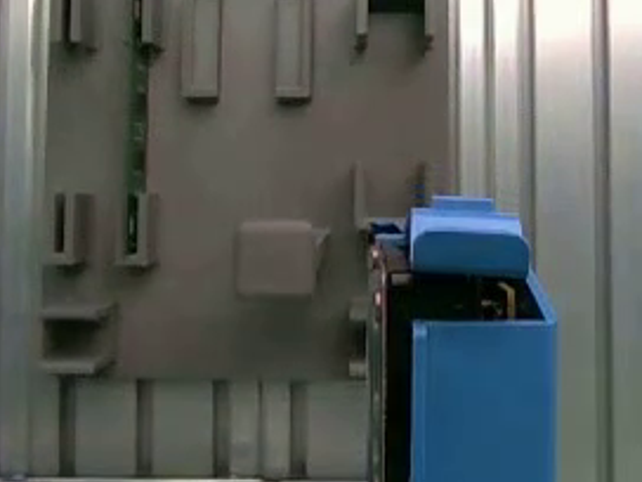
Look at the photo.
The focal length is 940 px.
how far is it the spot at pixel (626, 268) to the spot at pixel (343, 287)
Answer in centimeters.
14.9
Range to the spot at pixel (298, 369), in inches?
19.2
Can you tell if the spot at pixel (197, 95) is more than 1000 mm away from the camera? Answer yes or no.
No.
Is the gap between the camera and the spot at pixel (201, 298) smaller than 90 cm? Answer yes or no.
Yes.
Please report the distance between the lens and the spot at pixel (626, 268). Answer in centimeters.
48.4
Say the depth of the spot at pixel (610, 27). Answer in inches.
18.9
